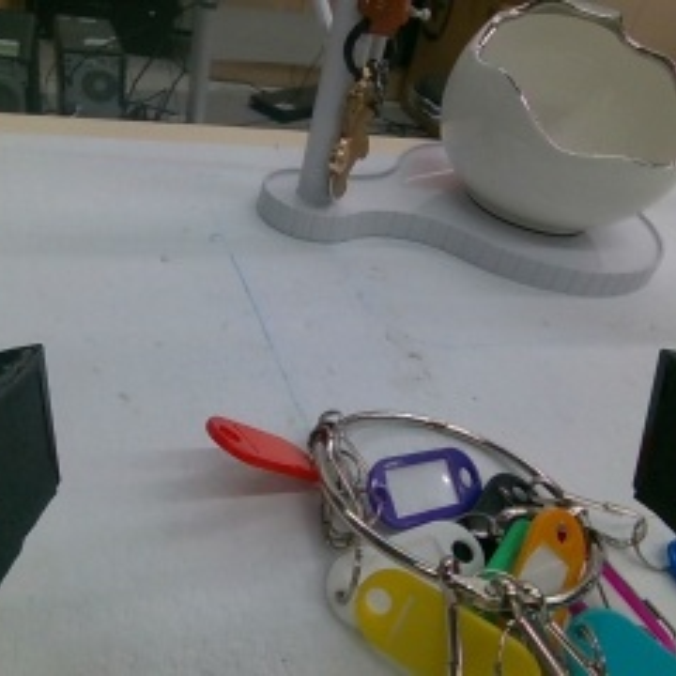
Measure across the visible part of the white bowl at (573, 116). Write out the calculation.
Actual size ≈ 12.7 cm
Opposite edges: (477, 35), (646, 204)
Size in pixels = √((646 - 477)² + (204 - 35)²) = 239 px
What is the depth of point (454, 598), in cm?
15.1
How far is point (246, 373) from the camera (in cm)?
23.6
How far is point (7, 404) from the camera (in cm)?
7.5
